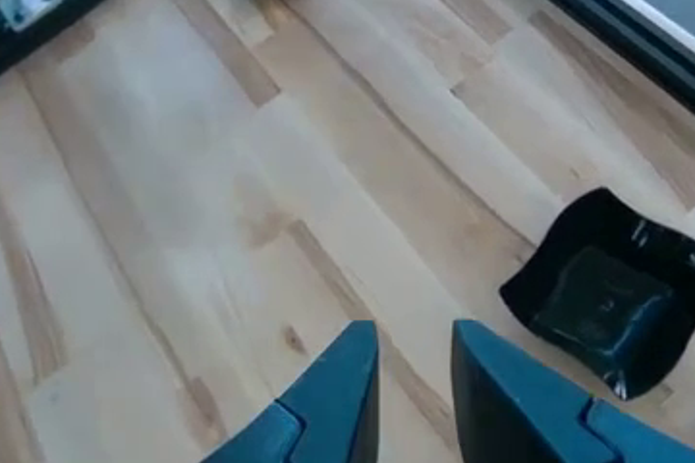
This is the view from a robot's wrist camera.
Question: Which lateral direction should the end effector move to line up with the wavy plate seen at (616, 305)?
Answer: right

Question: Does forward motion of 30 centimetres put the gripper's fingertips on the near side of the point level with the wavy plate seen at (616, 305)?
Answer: no

